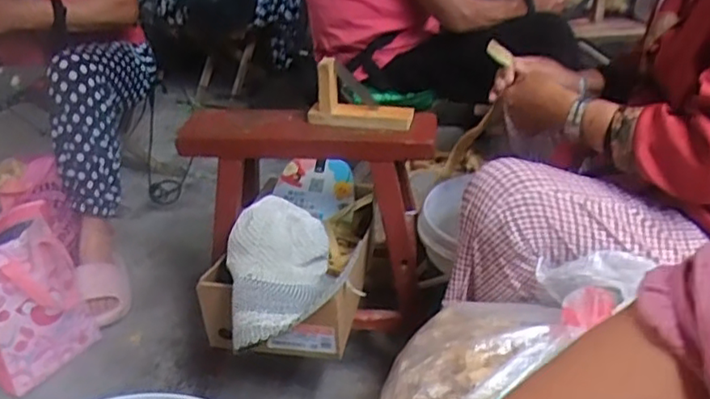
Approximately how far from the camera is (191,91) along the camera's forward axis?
2403 millimetres

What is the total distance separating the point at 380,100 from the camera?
149.1 cm

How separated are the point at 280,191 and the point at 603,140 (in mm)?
602

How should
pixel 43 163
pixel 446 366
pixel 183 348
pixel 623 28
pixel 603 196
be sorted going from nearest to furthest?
pixel 446 366, pixel 603 196, pixel 183 348, pixel 43 163, pixel 623 28

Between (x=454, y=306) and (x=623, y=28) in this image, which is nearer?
(x=454, y=306)

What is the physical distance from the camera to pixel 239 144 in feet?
3.147

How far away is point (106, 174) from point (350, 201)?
522 mm

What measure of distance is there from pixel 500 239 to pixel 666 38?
0.436 metres

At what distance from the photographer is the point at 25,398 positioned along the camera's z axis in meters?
1.098

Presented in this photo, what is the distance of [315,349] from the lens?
36.51 inches

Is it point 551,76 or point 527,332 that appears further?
point 551,76

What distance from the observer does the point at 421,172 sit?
1.432 m

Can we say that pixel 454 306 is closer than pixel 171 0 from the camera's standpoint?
Yes

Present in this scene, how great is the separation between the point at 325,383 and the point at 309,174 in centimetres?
37.6

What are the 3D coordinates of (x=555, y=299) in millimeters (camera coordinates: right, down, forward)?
(248, 124, 775)

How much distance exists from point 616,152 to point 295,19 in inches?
68.03

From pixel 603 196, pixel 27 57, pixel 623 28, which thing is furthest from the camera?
pixel 623 28

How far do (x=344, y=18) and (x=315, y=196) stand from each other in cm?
49.1

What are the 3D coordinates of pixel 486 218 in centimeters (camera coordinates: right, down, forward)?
(16.0, 2.3, 76.4)

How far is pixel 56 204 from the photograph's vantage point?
51.05 inches

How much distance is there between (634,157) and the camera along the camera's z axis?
76.5 cm

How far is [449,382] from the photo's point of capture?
675 mm

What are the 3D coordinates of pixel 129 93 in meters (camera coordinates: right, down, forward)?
(-0.519, -0.245, 1.442)
